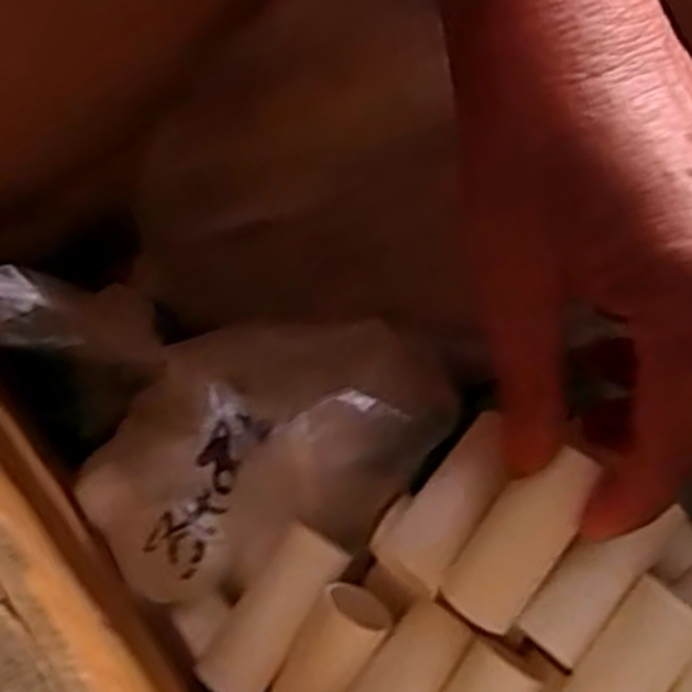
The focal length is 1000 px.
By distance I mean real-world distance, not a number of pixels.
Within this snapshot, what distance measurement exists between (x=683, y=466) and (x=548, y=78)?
95mm

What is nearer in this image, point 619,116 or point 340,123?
point 619,116

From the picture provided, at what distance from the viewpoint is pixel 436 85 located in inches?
13.76

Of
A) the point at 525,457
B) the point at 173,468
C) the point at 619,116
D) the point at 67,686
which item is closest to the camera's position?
the point at 67,686

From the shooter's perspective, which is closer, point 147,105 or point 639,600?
point 639,600

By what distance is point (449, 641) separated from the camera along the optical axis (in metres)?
0.293

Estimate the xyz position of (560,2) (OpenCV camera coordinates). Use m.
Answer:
(0.046, -0.074, 0.215)

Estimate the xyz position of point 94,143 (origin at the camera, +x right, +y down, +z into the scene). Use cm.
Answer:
(-10.0, -8.1, 39.8)

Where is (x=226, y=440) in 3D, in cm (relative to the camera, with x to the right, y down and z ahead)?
(-3.6, 2.9, 30.5)

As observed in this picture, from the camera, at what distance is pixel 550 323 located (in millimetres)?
241

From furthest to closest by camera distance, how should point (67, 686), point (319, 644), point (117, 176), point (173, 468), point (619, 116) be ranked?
point (117, 176) > point (173, 468) > point (319, 644) > point (619, 116) > point (67, 686)

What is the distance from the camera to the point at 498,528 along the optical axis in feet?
0.906

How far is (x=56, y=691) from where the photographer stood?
18.6 centimetres

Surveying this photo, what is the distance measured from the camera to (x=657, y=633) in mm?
272

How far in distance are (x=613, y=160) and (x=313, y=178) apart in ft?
0.614

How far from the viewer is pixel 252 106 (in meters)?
0.385

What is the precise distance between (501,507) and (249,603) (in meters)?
0.089

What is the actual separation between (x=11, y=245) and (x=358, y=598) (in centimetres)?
20.7

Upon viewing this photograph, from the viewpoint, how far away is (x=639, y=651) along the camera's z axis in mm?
275

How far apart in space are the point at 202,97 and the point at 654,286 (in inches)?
9.05

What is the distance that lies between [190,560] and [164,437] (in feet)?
0.221

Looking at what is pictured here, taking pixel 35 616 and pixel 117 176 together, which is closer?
pixel 35 616

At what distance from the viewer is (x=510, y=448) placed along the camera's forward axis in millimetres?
268
